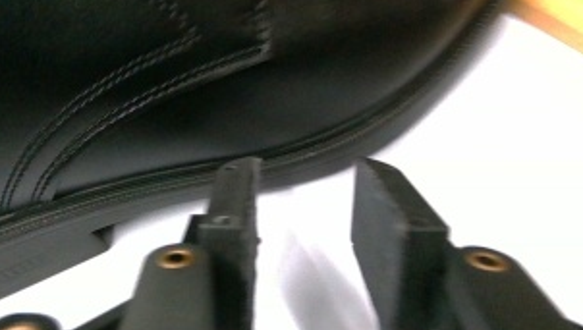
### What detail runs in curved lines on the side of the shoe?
Double rows of stitching

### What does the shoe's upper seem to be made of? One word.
Leather

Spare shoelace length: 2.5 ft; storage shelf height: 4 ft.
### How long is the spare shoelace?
2.5 ft

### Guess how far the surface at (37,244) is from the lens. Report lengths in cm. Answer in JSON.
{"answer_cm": 13}

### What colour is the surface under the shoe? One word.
White

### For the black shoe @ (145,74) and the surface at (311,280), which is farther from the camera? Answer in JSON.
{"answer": "surface at (311,280)"}

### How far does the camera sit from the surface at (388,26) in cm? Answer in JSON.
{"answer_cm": 14}

